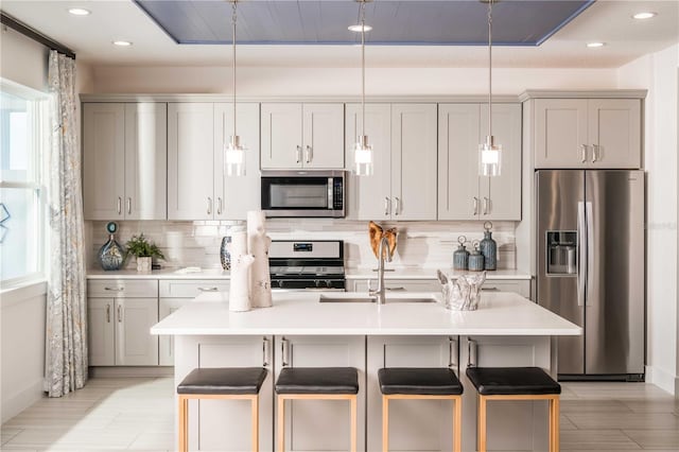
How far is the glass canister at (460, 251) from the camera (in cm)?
559.0
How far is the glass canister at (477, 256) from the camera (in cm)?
549.6
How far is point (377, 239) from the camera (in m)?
3.77
